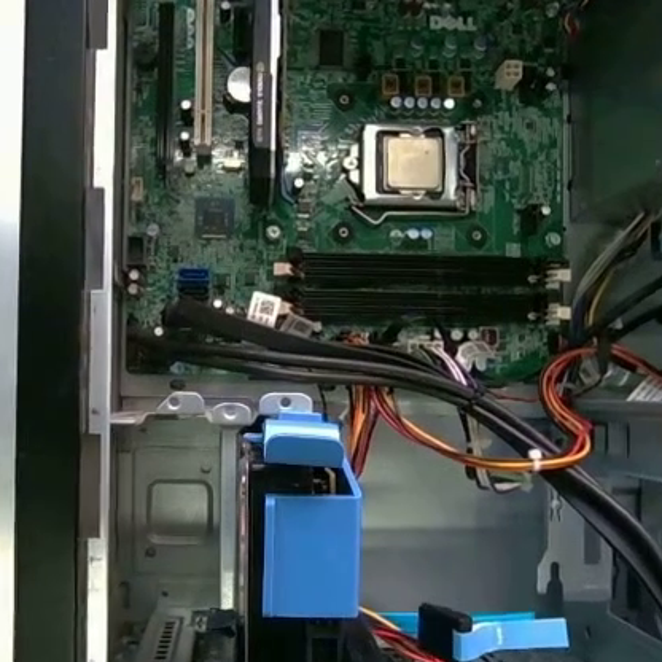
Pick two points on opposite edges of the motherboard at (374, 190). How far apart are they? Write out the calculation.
Actual size ≈ 24.6 cm
Edge pixels: (126, 190), (564, 190)
Size in pixels = 564 − 126 = 438 px
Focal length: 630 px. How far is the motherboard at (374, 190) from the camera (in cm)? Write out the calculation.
Depth = focal length × actual size / size in pixels = 630 × 24.6 / 438 = 35.4 cm
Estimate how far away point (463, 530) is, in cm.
36.4
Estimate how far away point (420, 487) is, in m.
0.36
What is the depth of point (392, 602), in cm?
36.2
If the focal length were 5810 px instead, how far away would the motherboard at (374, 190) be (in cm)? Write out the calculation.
Depth = focal length × actual size / size in pixels = 5810 × 24.6 / 438 = 326.3 cm
